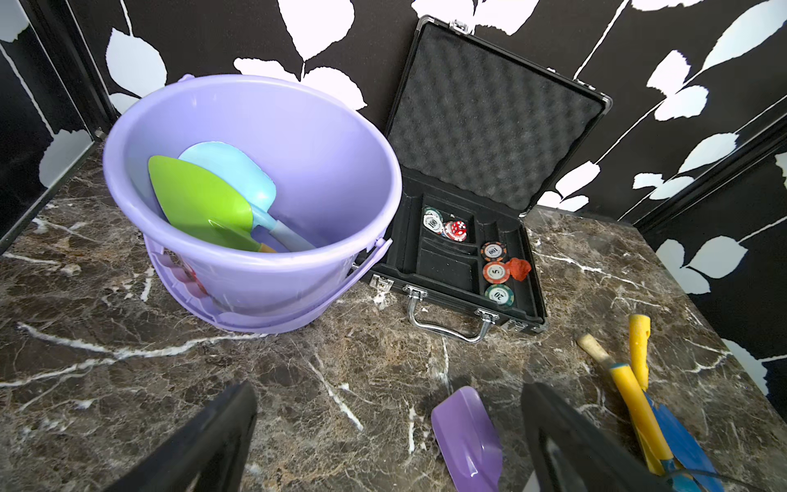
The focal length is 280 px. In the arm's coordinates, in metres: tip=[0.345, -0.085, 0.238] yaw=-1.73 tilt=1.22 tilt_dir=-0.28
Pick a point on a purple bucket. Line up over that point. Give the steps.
Purple bucket: at (326, 158)
Going straight down, the gripper lands at: (315, 461)
Gap right in the image ≈ -0.042 m, after correcting for the viewing angle (in raw pixels, the point is right of the landing spot)
Gap up in the image ≈ 0.250 m
Image right, in the arm's axes = (cos(yaw), sin(yaw)) = (cos(-1.73), sin(-1.73)) = (-0.159, -0.987)
Image up, in the arm's axes = (-sin(yaw), cos(yaw)) = (0.987, -0.159)
Move = gap right · image right + gap up · image up = -0.042 · (-0.159, -0.987) + 0.250 · (0.987, -0.159) = (0.253, 0.002) m
New position = tip + move = (0.345, -0.085) + (0.253, 0.002) = (0.598, -0.083) m
Distance to move = √(0.253² + 0.002²) = 0.253 m
Already lined up (within 0.02 m)? 0.253 ≥ 0.02, so no
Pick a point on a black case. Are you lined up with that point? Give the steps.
Black case: at (490, 121)
Going straight down, the gripper lands at: (315, 461)
Gap right in the image ≈ 0.191 m
Gap up in the image ≈ 0.392 m
Image right, in the arm's axes = (cos(yaw), sin(yaw)) = (cos(-1.73), sin(-1.73)) = (-0.159, -0.987)
Image up, in the arm's axes = (-sin(yaw), cos(yaw)) = (0.987, -0.159)
Move = gap right · image right + gap up · image up = 0.191 · (-0.159, -0.987) + 0.392 · (0.987, -0.159) = (0.357, -0.251) m
New position = tip + move = (0.345, -0.085) + (0.357, -0.251) = (0.702, -0.336) m
Distance to move = √(0.357² + (-0.251)²) = 0.436 m
Lined up (within 0.02 m)? 0.436 ≥ 0.02, so no
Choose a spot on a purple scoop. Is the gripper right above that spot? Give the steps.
Purple scoop: at (465, 434)
Going straight down, the gripper lands at: (315, 461)
Gap right in the image ≈ 0.148 m
Gap up in the image ≈ 0.021 m
Image right, in the arm's axes = (cos(yaw), sin(yaw)) = (cos(-1.73), sin(-1.73)) = (-0.159, -0.987)
Image up, in the arm's axes = (-sin(yaw), cos(yaw)) = (0.987, -0.159)
Move = gap right · image right + gap up · image up = 0.148 · (-0.159, -0.987) + 0.021 · (0.987, -0.159) = (-0.003, -0.149) m
New position = tip + move = (0.345, -0.085) + (-0.003, -0.149) = (0.342, -0.234) m
Distance to move = √((-0.003)² + (-0.149)²) = 0.149 m
Lined up (within 0.02 m)? 0.149 ≥ 0.02, so no
